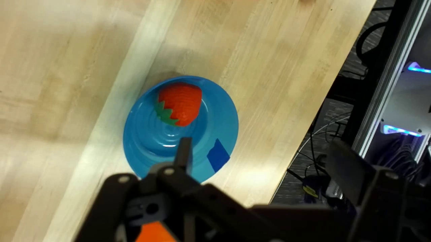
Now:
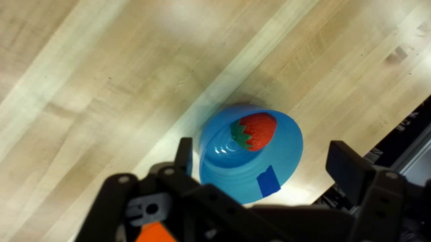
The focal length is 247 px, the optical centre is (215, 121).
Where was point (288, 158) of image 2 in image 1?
[229, 125]
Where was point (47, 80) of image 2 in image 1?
out of view
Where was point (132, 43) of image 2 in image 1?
[11, 48]
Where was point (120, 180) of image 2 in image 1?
on the gripper
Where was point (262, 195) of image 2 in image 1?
[214, 170]
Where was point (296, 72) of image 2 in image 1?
[209, 36]
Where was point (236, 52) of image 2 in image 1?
[133, 30]
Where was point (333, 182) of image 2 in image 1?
[300, 141]
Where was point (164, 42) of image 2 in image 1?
[48, 39]
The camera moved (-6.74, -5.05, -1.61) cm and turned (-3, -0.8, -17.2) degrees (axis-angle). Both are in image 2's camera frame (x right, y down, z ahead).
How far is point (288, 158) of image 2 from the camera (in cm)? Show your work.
Same point in image 1: (229, 125)
Lens distortion: small
With the camera's turn undone = (229, 125) rotated by (3, 0.8, 17.2) degrees = (233, 117)
Parallax in x = 233 - 288 = -55 px
Pixels from centre = 233 - 215 = 18 px
Depth = (focal length · move right - pixels from centre · move ahead) / parallax = (247 · (-6.74) - 18 · (-1.61)) / (-55) = (-1664.78 - (-28.98)) / (-55) = -1635.8 / (-55) = 29.7 cm
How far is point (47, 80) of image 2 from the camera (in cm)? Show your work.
Same point in image 1: out of view, so can't triangulate
Depth by eye ≈ 21.9 cm
